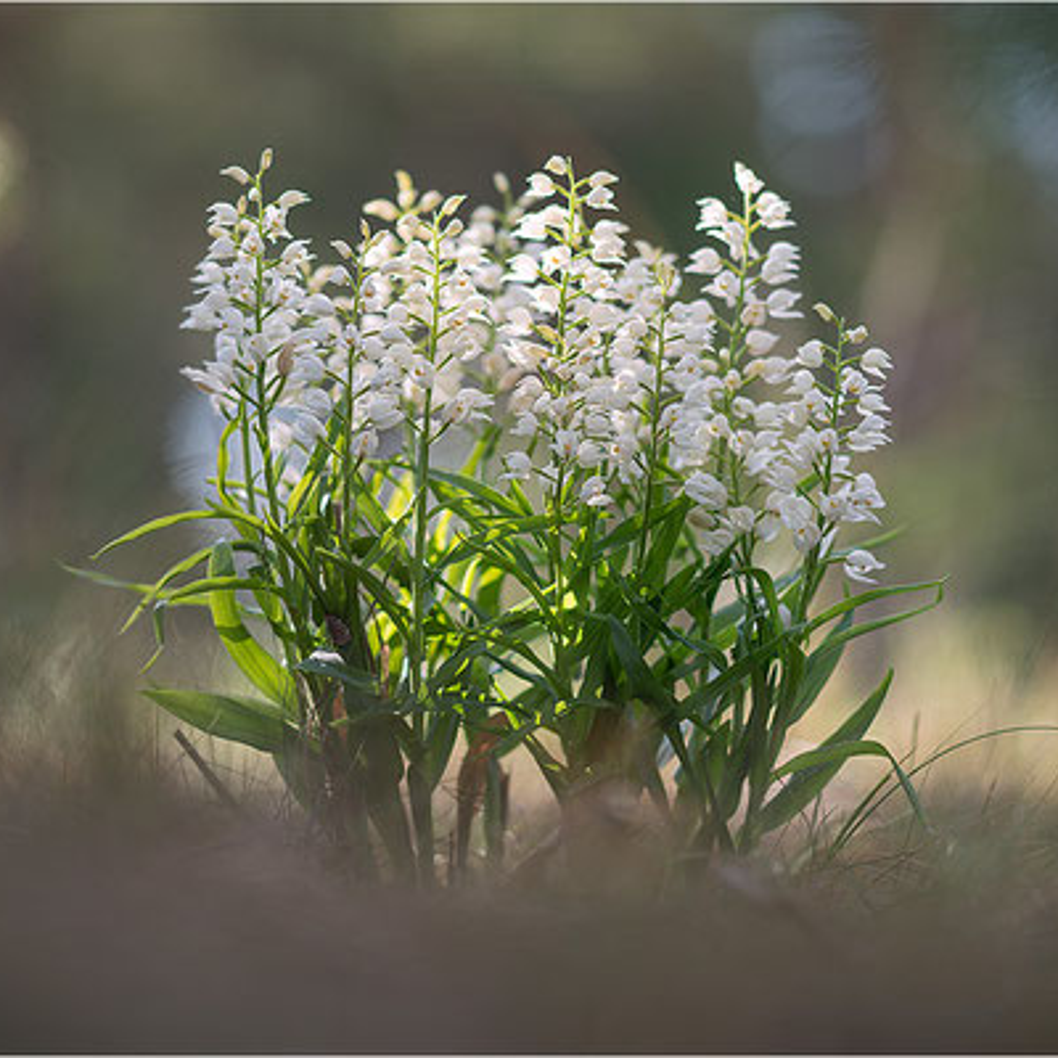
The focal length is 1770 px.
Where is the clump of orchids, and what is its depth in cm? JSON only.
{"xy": [532, 509], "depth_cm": 85.8}
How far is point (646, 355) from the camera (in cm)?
83.0
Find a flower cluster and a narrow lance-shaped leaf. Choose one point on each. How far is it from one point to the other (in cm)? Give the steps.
Flower cluster: at (556, 355), depth ≈ 81.7 cm
Narrow lance-shaped leaf: at (242, 636), depth ≈ 83.1 cm
Offset across the image ≈ 19.8 cm
Depth offset = 83.1 - 81.7 = 1.4 cm
Straight-line distance = sqrt(offset across the image^2 + depth offset^2) = sqrt(19.8^2 + 1.4^2) = 19.8 cm
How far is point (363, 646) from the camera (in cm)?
81.4
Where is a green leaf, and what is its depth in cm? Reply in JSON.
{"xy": [823, 768], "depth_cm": 83.1}
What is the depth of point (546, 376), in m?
0.844
